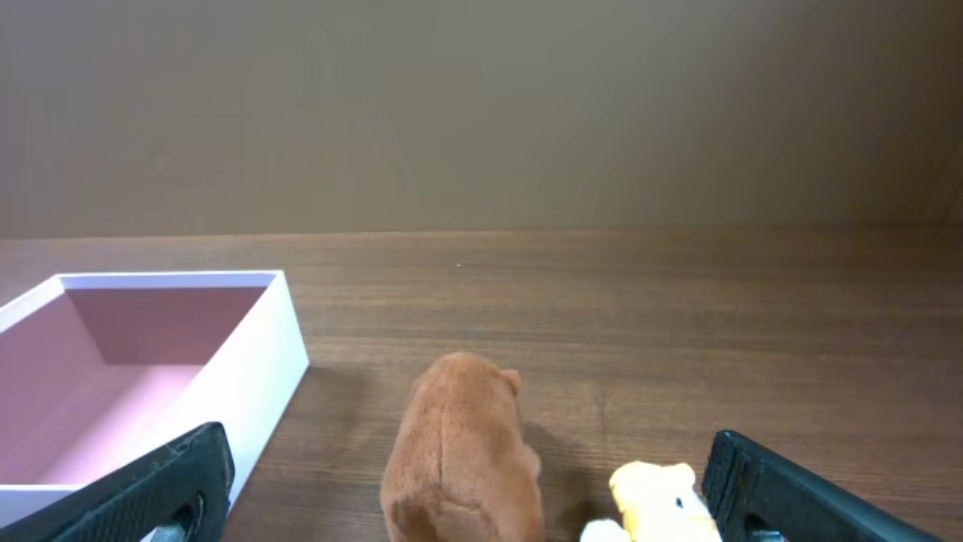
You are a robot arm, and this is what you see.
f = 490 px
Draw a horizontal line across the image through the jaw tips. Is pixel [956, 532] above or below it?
Below
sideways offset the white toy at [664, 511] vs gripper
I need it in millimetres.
87 mm right
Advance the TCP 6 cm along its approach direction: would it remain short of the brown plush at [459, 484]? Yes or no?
Yes
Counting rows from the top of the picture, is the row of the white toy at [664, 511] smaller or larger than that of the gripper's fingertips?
Larger
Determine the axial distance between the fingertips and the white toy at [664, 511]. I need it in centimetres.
8.8 cm
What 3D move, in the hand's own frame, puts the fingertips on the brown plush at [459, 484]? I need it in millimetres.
8 mm left, then 98 mm down, then 79 mm forward
